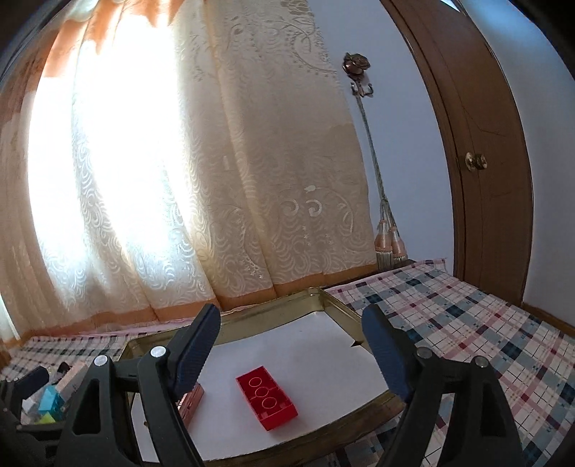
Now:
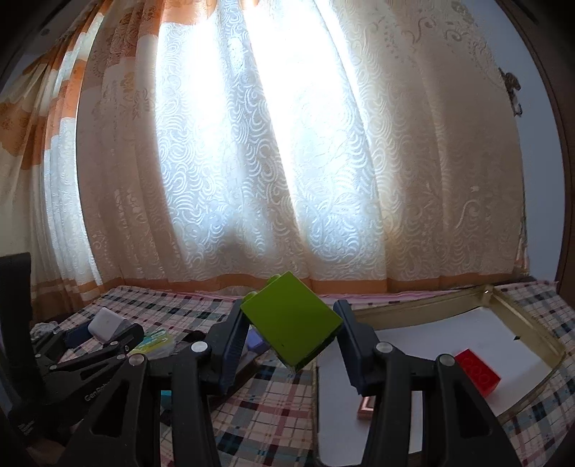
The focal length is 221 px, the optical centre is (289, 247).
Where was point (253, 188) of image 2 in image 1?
[90, 234]
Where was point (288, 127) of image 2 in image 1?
[106, 174]
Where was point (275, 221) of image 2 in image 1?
[108, 260]
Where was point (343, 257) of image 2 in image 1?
[167, 284]
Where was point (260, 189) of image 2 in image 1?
[93, 234]
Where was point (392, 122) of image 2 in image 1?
[189, 145]
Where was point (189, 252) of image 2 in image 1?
[64, 297]
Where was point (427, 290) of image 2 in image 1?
[262, 301]
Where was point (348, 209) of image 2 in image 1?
[157, 239]
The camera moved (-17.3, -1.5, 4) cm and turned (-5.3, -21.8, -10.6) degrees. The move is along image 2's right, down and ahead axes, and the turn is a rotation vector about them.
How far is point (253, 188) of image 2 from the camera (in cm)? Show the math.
Match in image 1: (90, 234)
Lens distortion: too large to triangulate
Depth ≈ 36.5 cm
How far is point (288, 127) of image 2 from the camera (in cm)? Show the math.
Match in image 1: (106, 174)
Lens distortion: too large to triangulate
Depth ≈ 32.3 cm
